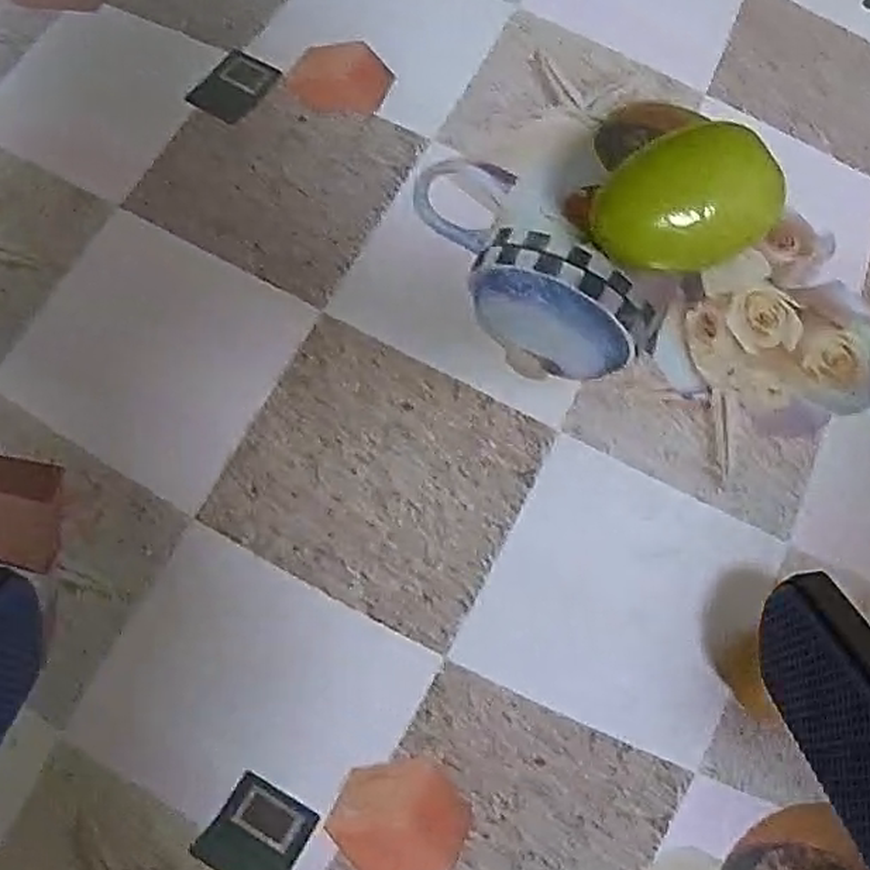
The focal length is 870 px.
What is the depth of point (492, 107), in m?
0.250
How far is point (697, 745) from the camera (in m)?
0.176
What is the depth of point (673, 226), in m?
0.205
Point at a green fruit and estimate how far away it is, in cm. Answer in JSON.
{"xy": [687, 200], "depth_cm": 20.4}
